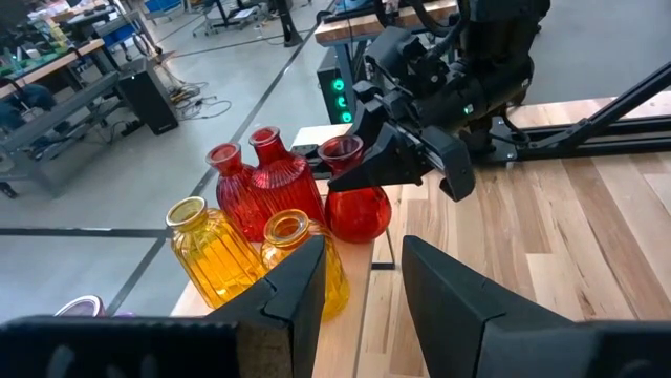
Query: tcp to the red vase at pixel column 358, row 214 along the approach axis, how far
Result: Projected onto the approach axis, the distance from the fingertips to the red vase at pixel column 358, row 214 comes to 0.204 m.
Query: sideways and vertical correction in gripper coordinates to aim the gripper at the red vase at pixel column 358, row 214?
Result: The sideways and vertical offset from the gripper's axis to the red vase at pixel column 358, row 214 is 0.009 m to the right and 0.077 m down.
